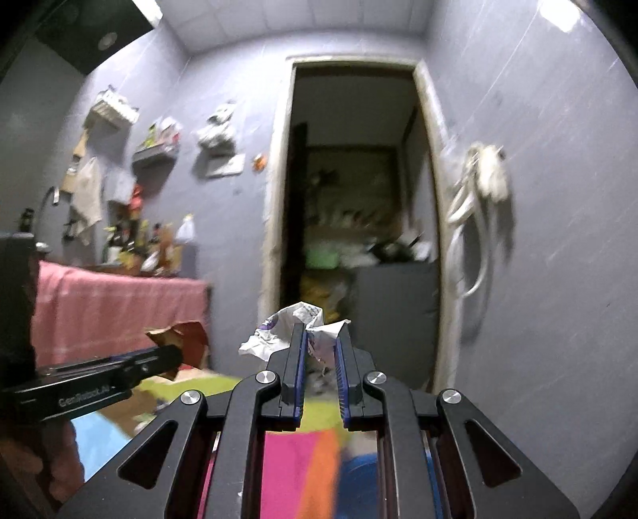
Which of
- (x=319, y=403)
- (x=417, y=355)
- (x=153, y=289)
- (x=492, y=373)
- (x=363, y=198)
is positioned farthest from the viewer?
(x=363, y=198)

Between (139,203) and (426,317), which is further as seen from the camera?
(426,317)

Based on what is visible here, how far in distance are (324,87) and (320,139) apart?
0.767 meters

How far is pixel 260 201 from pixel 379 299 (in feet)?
2.418

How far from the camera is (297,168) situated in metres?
1.795

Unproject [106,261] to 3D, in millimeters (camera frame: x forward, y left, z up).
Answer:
(737, 868, 20)

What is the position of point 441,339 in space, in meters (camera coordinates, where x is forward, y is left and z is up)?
(0.856, -0.497, -0.290)

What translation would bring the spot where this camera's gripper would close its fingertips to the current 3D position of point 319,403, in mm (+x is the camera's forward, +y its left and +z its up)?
(311, -5, -241)

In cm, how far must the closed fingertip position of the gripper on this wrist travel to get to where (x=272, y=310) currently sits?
80.5

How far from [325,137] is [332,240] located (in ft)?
3.220

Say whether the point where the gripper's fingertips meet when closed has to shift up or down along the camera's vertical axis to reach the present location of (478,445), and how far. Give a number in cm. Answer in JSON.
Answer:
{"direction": "down", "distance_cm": 1.7}

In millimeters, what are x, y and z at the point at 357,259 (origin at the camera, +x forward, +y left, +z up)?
(2060, -351, 58)

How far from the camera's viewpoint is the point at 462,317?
0.802 metres

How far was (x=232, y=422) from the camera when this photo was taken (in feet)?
0.178

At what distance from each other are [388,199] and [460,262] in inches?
57.65

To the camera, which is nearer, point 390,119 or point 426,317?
point 426,317

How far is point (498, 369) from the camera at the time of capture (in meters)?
0.603

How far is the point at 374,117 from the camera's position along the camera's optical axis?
1.715 m

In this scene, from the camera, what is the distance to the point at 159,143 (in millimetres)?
878

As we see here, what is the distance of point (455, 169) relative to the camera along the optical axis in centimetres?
75.3

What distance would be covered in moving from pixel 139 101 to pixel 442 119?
60.32 inches

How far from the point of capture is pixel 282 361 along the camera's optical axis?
3.51 inches

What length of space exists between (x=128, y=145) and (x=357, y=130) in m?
1.816

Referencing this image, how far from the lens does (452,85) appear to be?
809mm

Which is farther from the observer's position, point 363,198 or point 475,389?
point 363,198

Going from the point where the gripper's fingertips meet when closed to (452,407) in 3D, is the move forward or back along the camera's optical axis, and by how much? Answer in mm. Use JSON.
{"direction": "back", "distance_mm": 71}

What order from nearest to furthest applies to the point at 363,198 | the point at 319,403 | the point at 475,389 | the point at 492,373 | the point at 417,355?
1. the point at 319,403
2. the point at 492,373
3. the point at 475,389
4. the point at 417,355
5. the point at 363,198
